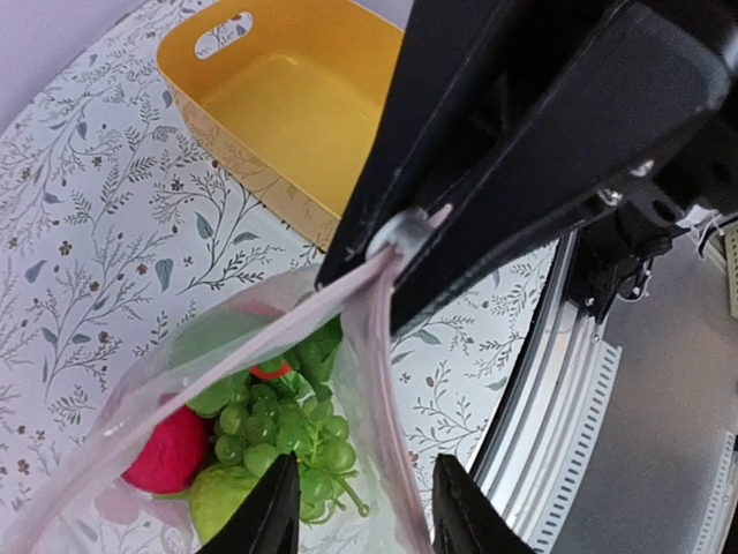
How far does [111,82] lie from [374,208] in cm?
52.4

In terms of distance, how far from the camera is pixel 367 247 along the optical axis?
0.251ft

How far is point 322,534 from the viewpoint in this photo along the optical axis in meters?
0.306

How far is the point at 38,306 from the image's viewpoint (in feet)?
1.015

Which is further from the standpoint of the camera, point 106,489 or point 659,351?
point 659,351

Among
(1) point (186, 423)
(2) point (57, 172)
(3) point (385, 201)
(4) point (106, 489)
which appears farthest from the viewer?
(2) point (57, 172)

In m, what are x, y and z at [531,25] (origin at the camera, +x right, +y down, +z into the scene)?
(0.032, -0.047, 0.061)

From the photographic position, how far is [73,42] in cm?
39.2

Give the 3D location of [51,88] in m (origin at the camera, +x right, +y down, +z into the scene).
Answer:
(-0.433, -0.253, 0.381)

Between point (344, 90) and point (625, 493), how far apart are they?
62.3 cm

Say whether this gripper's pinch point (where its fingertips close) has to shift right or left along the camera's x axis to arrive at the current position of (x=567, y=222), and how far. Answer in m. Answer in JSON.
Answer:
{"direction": "right", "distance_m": 0.049}

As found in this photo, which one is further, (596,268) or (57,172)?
(596,268)

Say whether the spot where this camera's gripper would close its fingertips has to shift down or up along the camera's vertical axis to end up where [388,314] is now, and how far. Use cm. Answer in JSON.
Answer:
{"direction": "up", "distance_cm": 4.4}

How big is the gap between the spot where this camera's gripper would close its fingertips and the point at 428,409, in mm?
287

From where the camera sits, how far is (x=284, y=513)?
0.066 meters

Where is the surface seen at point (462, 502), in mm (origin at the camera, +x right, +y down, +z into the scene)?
(19, 45, 66)

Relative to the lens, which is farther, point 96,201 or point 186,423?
point 96,201

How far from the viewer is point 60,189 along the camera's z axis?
348 mm

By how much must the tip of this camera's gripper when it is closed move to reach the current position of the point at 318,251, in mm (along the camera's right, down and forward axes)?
(-47, -73, 295)

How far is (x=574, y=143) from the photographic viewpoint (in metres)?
0.051

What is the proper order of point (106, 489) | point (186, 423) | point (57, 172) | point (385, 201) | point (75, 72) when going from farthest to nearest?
point (75, 72), point (57, 172), point (106, 489), point (186, 423), point (385, 201)

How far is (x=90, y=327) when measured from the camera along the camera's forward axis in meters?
0.318

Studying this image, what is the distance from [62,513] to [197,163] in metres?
0.394

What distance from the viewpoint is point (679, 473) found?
392 millimetres

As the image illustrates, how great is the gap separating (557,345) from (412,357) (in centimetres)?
17.8

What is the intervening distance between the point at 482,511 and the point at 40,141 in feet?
1.840

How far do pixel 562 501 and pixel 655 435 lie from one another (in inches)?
7.17
